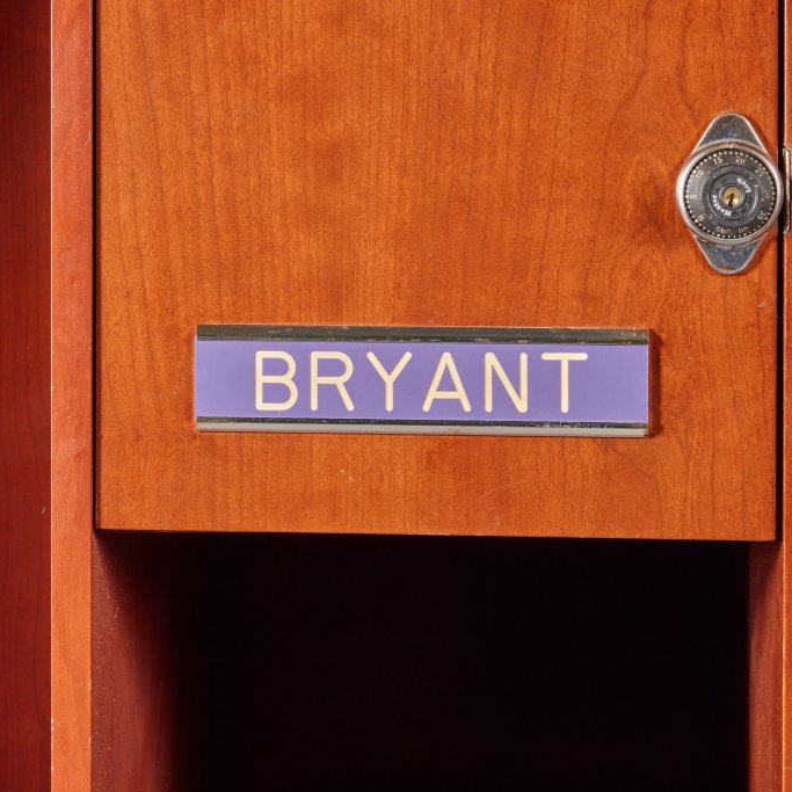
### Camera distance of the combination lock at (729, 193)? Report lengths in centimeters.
Depth: 69.7 cm.

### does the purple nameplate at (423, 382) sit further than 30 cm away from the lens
yes

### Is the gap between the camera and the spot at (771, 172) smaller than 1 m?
yes

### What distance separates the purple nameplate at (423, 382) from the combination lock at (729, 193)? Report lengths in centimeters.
I get 16.0 cm.

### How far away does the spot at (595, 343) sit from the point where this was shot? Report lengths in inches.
I'd estimate 28.0 in.

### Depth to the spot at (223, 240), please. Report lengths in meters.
It's roughly 0.724 m from the lens.

